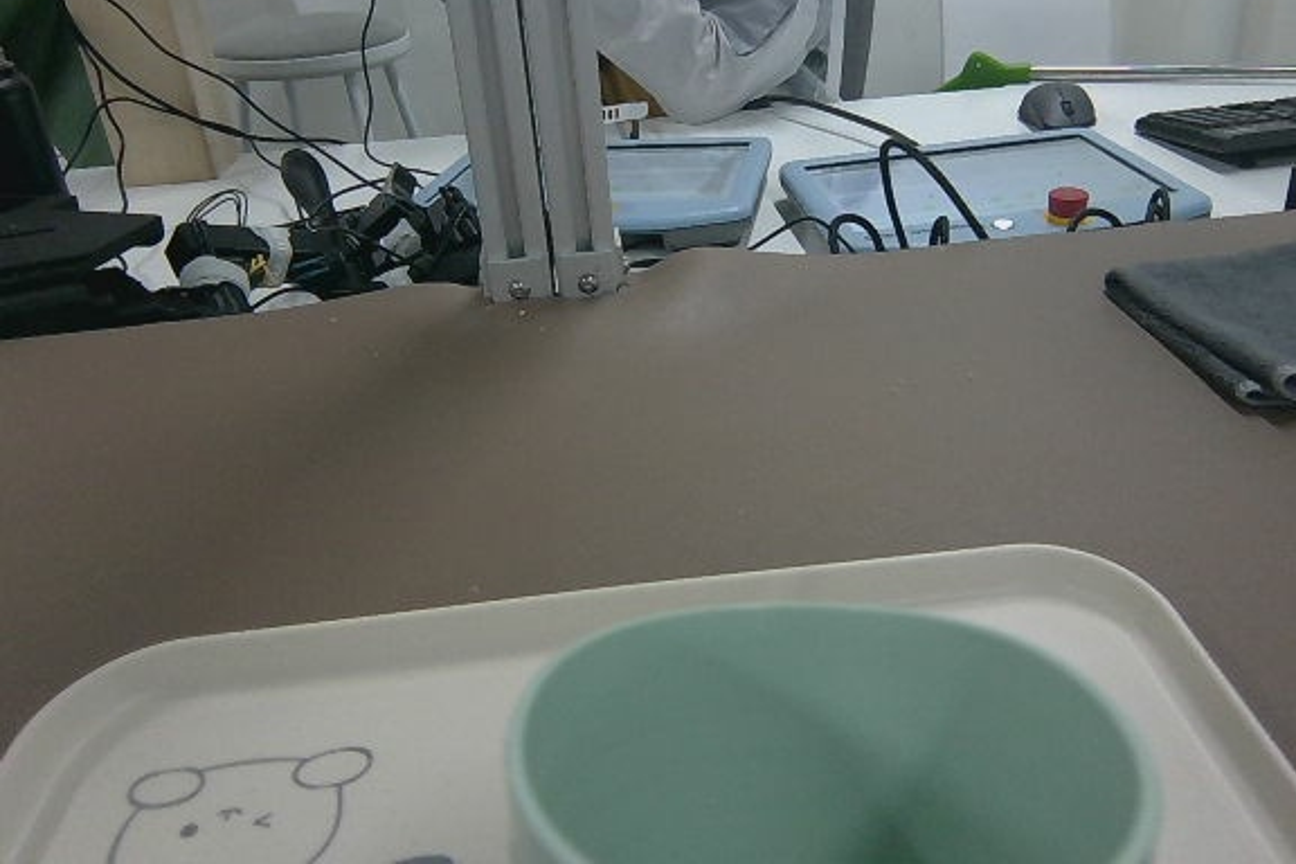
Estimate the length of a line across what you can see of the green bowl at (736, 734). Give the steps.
True size ≈ 9.5 cm
Edge pixels: (509, 734), (1135, 734)
Size in pixels = 1135 - 509 = 626 px
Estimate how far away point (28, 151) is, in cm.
71.9
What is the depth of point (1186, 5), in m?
2.325
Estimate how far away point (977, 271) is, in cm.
53.1
